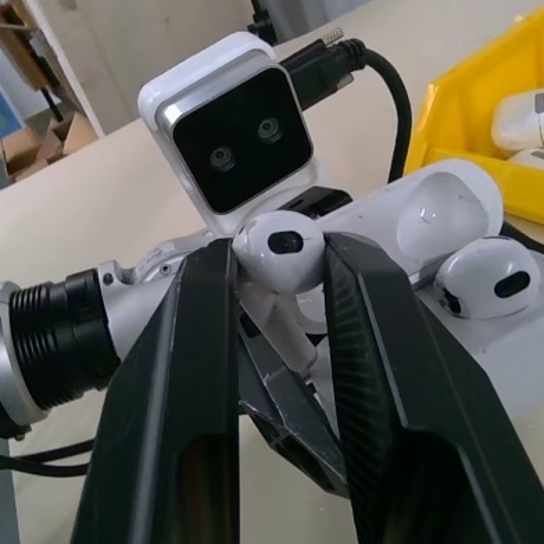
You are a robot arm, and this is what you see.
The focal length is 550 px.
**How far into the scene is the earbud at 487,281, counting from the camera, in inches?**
4.7

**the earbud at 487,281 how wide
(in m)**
0.022

